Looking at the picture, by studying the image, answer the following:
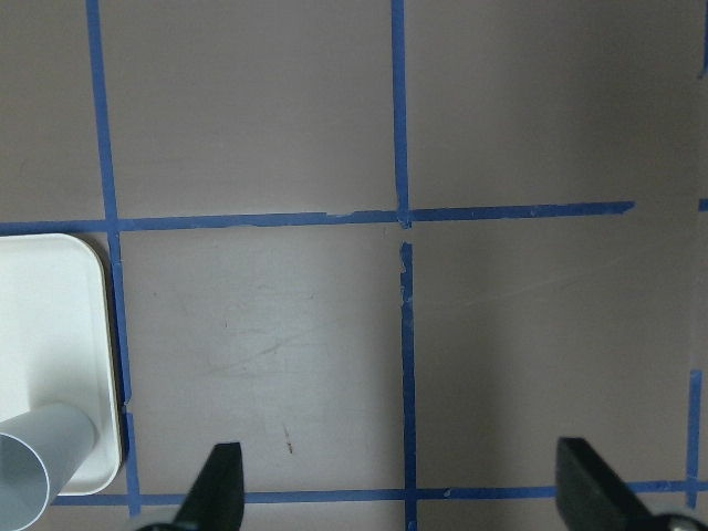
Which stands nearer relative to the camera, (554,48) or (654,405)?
(554,48)

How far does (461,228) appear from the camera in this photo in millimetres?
418

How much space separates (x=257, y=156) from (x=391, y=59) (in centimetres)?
13.1

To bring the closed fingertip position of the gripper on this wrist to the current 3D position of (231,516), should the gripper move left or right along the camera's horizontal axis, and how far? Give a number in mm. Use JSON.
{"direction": "left", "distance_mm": 45}

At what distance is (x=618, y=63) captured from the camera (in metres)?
0.402

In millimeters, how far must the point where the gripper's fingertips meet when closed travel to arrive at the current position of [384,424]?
288

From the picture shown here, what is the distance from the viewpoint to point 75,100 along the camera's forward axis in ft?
1.351

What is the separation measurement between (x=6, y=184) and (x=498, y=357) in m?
0.432

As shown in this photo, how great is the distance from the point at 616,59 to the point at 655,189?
0.108 meters

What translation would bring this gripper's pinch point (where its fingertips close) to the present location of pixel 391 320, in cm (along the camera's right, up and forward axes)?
(1.6, 1.4, 26.7)

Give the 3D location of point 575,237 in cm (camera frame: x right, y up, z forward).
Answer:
(17.8, 2.5, 41.8)

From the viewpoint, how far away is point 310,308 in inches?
16.82

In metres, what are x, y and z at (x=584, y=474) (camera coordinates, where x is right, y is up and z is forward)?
(0.057, -0.051, 0.128)

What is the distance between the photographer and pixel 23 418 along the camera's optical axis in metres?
0.389

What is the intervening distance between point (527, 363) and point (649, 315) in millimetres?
108

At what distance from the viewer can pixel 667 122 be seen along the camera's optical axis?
40.7 centimetres

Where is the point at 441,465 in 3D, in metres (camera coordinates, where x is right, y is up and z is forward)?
(0.073, -0.170, 0.441)

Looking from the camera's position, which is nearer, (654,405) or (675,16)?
(675,16)

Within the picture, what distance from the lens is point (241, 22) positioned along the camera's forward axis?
403mm

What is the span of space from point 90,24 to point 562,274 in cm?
42.9

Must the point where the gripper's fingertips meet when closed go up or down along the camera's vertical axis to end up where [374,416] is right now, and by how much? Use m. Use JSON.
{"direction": "down", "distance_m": 0.069}

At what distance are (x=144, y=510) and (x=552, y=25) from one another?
528 millimetres

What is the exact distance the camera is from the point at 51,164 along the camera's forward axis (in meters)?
0.418

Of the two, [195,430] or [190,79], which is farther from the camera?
[195,430]

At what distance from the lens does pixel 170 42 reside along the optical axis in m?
0.406
